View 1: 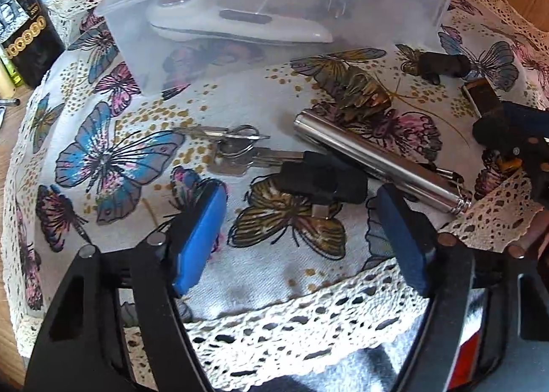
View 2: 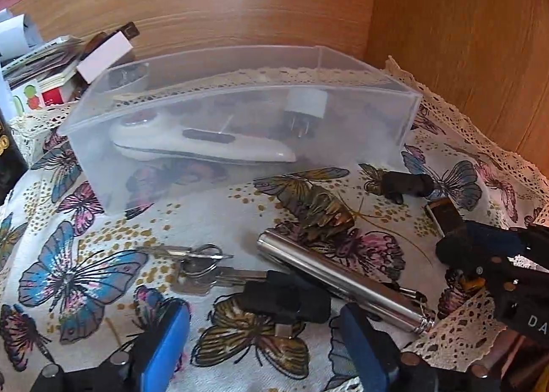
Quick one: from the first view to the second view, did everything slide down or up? Down
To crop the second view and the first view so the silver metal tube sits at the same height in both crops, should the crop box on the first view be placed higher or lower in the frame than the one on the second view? Higher
